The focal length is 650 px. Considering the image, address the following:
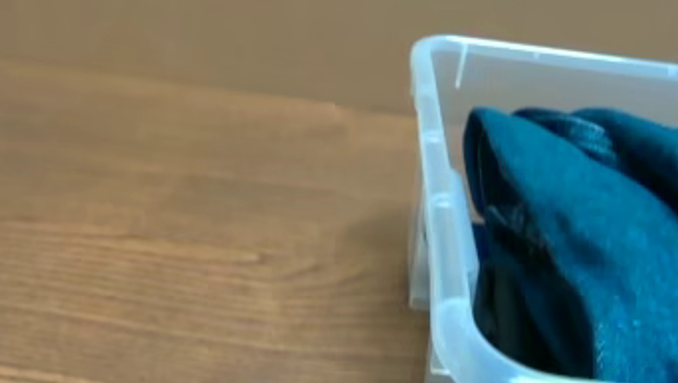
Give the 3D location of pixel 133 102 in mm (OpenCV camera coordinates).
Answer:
(-187, -81, 589)

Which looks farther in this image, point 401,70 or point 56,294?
point 401,70

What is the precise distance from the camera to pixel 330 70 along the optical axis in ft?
2.04

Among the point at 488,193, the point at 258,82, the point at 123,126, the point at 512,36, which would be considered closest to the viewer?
the point at 488,193

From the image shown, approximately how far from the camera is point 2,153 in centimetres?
48.5

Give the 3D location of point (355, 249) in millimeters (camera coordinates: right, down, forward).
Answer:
(11, 38, 421)

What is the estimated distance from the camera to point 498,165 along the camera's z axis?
27.6 centimetres

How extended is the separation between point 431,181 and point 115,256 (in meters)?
0.23

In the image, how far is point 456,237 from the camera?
200mm

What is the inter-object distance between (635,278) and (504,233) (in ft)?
0.27

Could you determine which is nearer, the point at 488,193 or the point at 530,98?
the point at 488,193

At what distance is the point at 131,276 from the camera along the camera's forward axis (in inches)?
14.80

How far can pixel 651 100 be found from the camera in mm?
379

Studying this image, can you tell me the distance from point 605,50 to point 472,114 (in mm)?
337

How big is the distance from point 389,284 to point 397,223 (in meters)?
0.07

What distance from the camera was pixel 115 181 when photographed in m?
0.47

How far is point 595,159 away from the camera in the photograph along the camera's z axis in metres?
0.28

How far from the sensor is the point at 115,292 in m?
0.36

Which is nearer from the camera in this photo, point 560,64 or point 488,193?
point 488,193

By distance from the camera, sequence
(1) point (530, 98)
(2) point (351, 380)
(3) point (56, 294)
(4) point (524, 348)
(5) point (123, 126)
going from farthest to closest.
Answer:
(5) point (123, 126) > (1) point (530, 98) > (3) point (56, 294) > (2) point (351, 380) > (4) point (524, 348)

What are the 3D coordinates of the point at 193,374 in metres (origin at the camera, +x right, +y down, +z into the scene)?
(-0.072, 0.090, 0.315)

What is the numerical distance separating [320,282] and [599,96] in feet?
0.65

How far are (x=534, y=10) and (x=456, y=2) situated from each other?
0.07m
